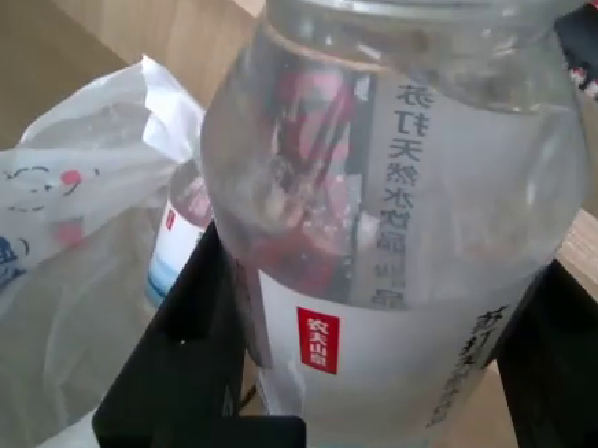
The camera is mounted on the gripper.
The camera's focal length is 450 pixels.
The distance from the camera to the point at (25, 287) is 345 mm.
The point at (52, 311) is at a depth of 340 mm.
From the viewpoint of this photo, the point at (6, 352) is 313 mm away.
From the lens, the point at (24, 287) is about 345 mm away.
The range from the camera to the point at (129, 169) is 392 mm.
The point at (33, 185) is at a depth of 341 mm.
Measured from the camera, the point at (502, 424) is 381 mm away.
